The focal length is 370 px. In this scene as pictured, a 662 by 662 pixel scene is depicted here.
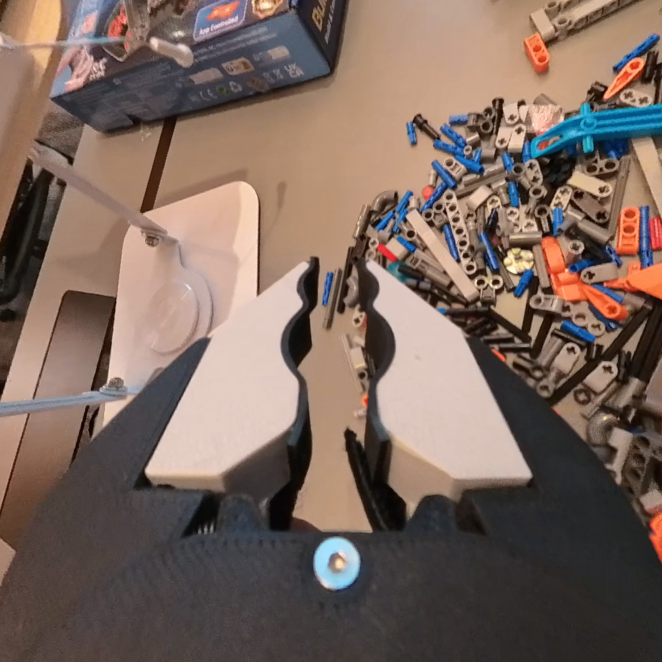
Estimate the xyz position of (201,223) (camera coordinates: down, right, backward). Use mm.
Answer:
(-97, -115, -329)

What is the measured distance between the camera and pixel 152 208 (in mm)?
370

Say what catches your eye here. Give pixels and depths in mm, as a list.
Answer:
- loose blue pin [328, 287]: 257 mm

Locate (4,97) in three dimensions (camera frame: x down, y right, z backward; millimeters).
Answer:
(-105, -144, -162)

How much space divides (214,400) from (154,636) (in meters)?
0.039

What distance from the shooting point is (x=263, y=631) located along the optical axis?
1.83 inches

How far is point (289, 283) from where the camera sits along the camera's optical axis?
0.382 feet

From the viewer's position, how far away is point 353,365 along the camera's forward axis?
239 millimetres

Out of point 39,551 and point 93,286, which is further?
point 93,286

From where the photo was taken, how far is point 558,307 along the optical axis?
18.3 centimetres

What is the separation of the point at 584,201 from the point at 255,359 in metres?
0.197

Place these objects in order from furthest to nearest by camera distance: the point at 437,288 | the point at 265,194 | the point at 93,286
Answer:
1. the point at 93,286
2. the point at 265,194
3. the point at 437,288

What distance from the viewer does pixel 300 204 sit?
0.285 meters

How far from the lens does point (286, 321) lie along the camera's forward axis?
3.95 inches

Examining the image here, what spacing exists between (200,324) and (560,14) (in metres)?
0.321

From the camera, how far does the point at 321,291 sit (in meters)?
0.265

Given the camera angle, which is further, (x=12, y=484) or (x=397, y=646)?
(x=12, y=484)
